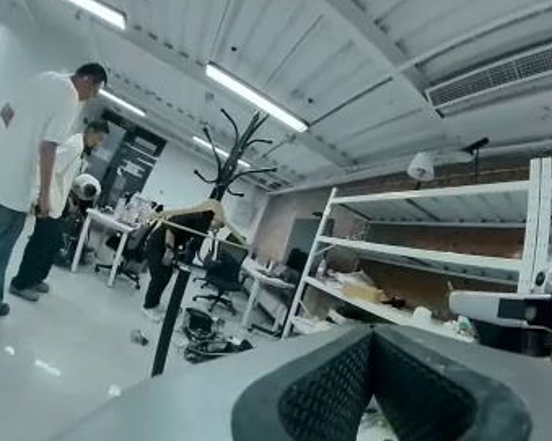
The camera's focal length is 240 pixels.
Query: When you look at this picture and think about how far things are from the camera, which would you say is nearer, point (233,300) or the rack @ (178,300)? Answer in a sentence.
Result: Between the rack @ (178,300) and point (233,300), the nearer to the camera turns out to be the rack @ (178,300).
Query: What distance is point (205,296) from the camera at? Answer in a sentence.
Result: From where the picture was taken, point (205,296) is about 4.07 m away.
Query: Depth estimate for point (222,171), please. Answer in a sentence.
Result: The range from the camera to point (222,171) is 1.12 m.
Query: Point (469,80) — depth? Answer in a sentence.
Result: In this image, the depth of point (469,80) is roughly 1.17 m.
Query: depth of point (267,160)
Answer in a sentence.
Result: The distance from the camera to point (267,160) is 5.45 m.
